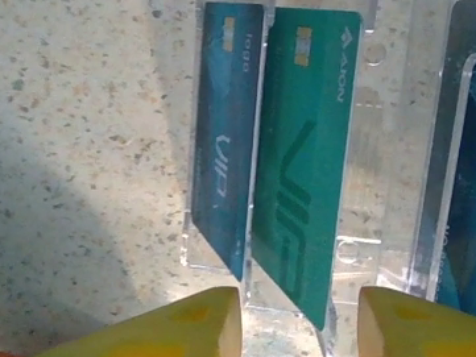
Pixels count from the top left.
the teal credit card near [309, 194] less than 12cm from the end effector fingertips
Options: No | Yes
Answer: Yes
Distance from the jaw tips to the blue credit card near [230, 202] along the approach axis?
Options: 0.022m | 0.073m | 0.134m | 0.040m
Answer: 0.073m
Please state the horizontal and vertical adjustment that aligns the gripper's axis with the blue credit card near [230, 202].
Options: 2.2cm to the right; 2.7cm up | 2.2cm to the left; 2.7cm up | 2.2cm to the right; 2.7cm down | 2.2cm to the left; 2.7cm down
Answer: 2.2cm to the left; 2.7cm down
